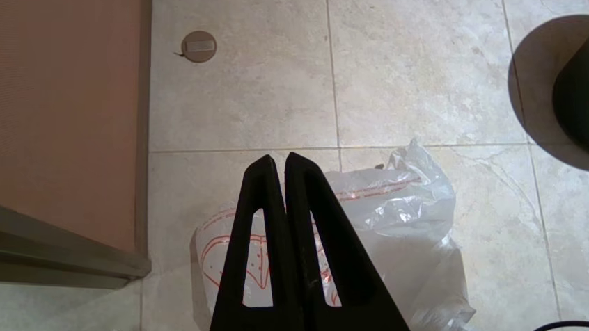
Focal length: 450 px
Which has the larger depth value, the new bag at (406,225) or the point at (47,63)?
the new bag at (406,225)
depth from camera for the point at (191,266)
63.1 cm
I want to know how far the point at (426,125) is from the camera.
75.2 cm
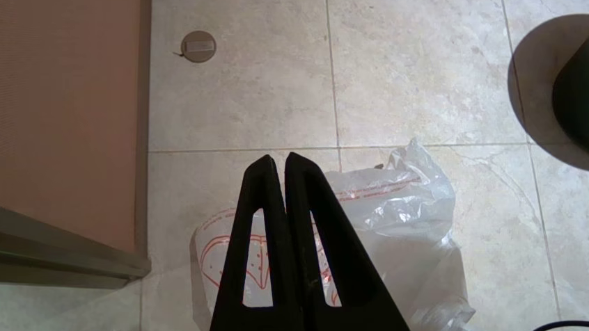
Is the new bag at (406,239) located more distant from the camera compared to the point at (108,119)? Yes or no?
yes
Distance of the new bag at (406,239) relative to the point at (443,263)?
8.0 cm
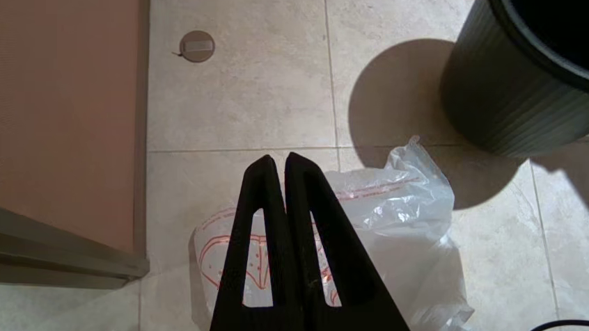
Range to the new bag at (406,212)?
59.8 cm
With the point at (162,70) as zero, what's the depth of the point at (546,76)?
-23.5 cm
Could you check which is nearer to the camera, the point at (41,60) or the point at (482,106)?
the point at (41,60)
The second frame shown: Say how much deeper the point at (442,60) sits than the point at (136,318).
19.2 cm
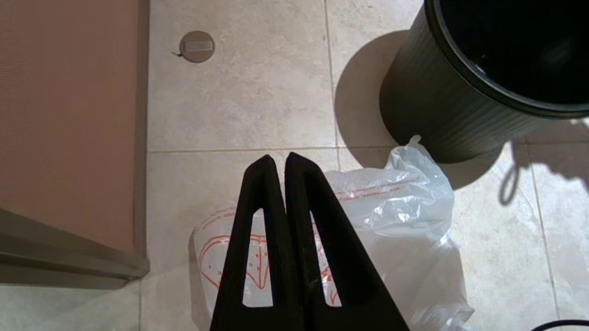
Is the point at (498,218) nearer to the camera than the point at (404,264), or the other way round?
the point at (404,264)
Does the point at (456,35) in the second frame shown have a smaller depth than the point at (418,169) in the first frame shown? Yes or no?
no
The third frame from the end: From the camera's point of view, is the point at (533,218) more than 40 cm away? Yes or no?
yes
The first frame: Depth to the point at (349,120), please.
73.8 cm
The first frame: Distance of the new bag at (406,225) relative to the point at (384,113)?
22.1 cm
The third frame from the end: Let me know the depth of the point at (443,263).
63.6 cm
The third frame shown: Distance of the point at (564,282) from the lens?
70.3 cm
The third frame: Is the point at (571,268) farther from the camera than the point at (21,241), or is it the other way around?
the point at (571,268)
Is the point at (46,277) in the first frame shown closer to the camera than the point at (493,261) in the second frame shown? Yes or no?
yes
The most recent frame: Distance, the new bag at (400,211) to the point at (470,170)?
20.2 cm
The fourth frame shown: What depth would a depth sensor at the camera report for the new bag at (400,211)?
59.5 cm
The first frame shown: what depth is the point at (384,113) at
75.0 cm
